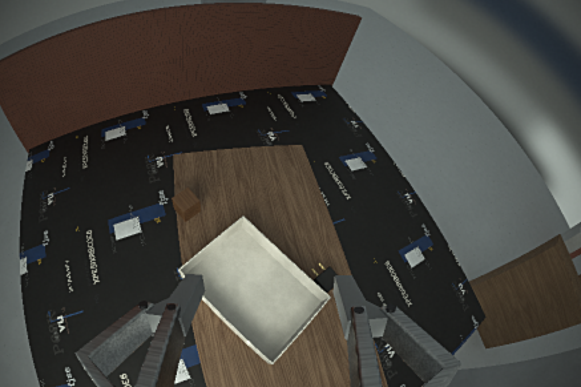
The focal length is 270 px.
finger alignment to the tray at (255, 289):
4.4 cm to the left, then 19.0 cm down
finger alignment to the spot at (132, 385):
24.3 cm to the left, then 28.2 cm down
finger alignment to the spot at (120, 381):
26.5 cm to the left, then 27.6 cm down
